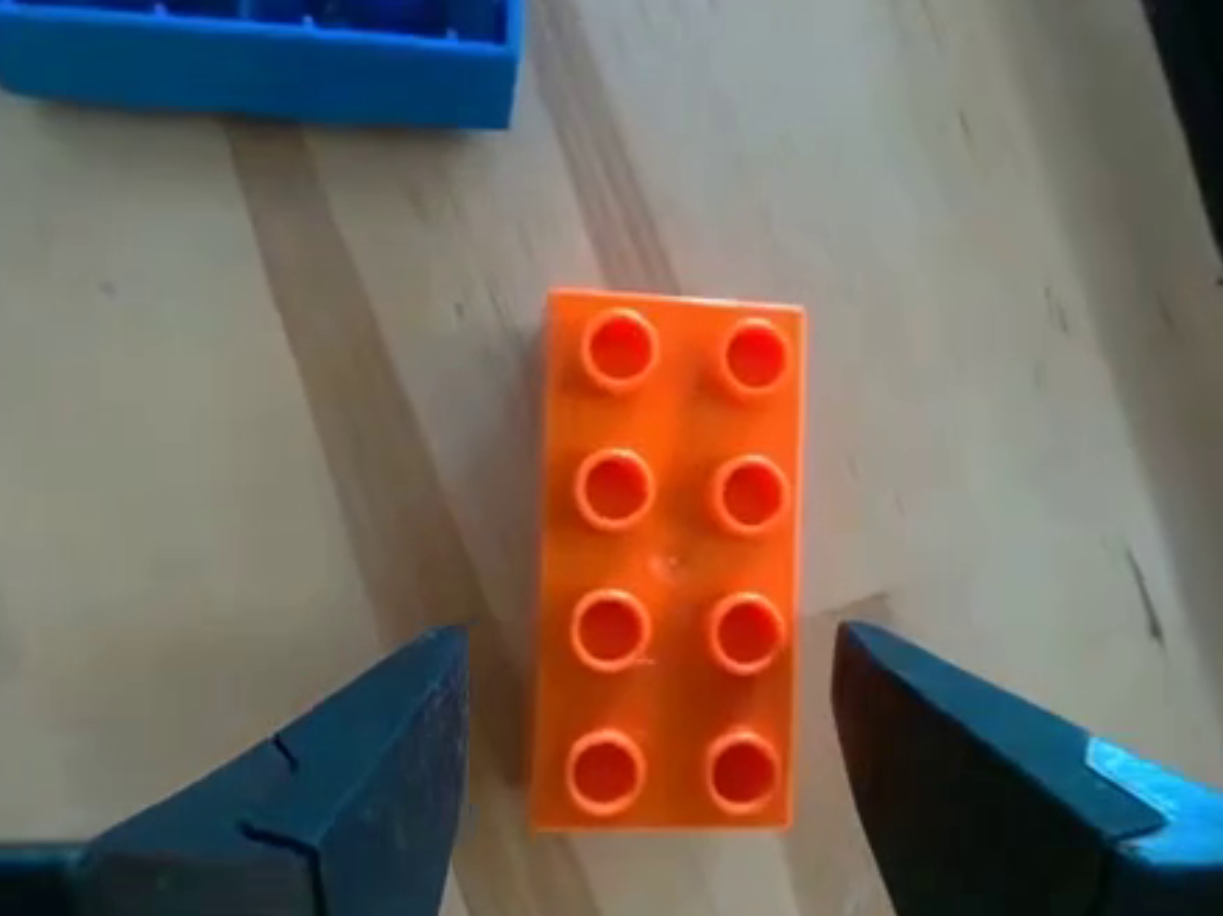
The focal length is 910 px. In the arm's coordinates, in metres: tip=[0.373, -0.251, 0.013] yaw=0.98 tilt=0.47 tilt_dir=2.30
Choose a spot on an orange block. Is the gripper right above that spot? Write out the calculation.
Orange block: at (677, 559)
Where the gripper would land: (664, 656)
Error right in the picture ≈ 0.001 m
Error up in the picture ≈ 0.011 m
Picture right, in the arm's axes = (cos(yaw), sin(yaw)) = (cos(0.98), sin(0.98)) = (0.557, 0.830)
Picture up, in the arm's axes = (-sin(yaw), cos(yaw)) = (-0.830, 0.557)
Move = error right * picture right + error up * picture up = 0.001 * (0.557, 0.830) + 0.011 * (-0.830, 0.557) = (-0.009, 0.007) m
New position = tip + move = (0.373, -0.251) + (-0.009, 0.007) = (0.364, -0.244) m
Length of the move = sqrt((-0.009)^2 + 0.007^2) = 0.011 m
Lined up (within 0.02 m)? 0.011 < 0.02, so yes
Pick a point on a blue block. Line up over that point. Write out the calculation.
Blue block: at (224, 57)
Where the gripper would land: (664, 656)
Error right in the picture ≈ -0.053 m
Error up in the picture ≈ 0.070 m
Picture right, in the arm's axes = (cos(yaw), sin(yaw)) = (cos(0.98), sin(0.98)) = (0.557, 0.830)
Picture up, in the arm's axes = (-sin(yaw), cos(yaw)) = (-0.830, 0.557)
Move = error right * picture right + error up * picture up = -0.053 * (0.557, 0.830) + 0.070 * (-0.830, 0.557) = (-0.088, -0.005) m
New position = tip + move = (0.373, -0.251) + (-0.088, -0.005) = (0.285, -0.256) m
Length of the move = sqrt((-0.088)^2 + (-0.005)^2) = 0.088 m
Lined up before the move (within 0.02 m)? 0.088 >= 0.02, so no
